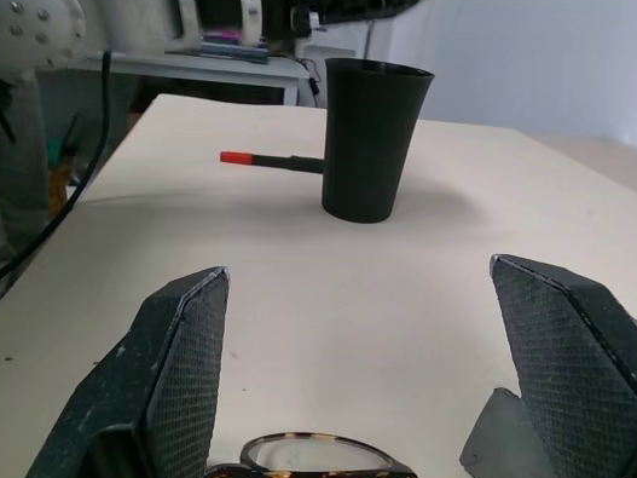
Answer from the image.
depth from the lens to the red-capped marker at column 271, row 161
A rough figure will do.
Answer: about 490mm
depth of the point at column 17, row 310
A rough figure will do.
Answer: about 243mm
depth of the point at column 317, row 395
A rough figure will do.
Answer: about 211mm
